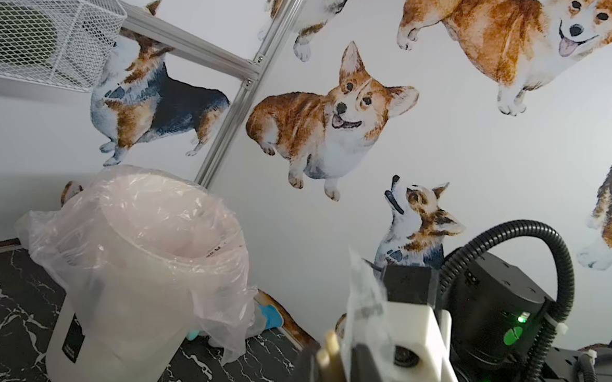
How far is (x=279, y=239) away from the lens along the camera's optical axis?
88.5cm

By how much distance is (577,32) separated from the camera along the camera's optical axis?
0.573 m

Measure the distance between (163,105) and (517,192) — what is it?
2.382 feet

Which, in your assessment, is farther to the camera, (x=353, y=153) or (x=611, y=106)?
(x=353, y=153)

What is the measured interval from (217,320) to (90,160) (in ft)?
1.546

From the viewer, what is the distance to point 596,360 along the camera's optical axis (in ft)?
1.146

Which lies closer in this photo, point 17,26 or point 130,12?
point 17,26

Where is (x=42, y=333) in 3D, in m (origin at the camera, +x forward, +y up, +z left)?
(0.549, -0.187, 0.370)

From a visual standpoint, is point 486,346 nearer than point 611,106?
Yes

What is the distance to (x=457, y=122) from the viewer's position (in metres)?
0.677

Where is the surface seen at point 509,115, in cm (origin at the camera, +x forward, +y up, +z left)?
(63.2, 13.6, -39.4)

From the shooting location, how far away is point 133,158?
76.9 centimetres

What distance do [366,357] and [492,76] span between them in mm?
705

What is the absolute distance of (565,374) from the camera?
29.6 cm

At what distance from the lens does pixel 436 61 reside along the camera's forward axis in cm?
69.1

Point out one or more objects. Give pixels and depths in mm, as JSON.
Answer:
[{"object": "tan sticks", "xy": [335, 379], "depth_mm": 88}]

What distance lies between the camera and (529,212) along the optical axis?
0.623m

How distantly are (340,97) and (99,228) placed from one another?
54.6cm
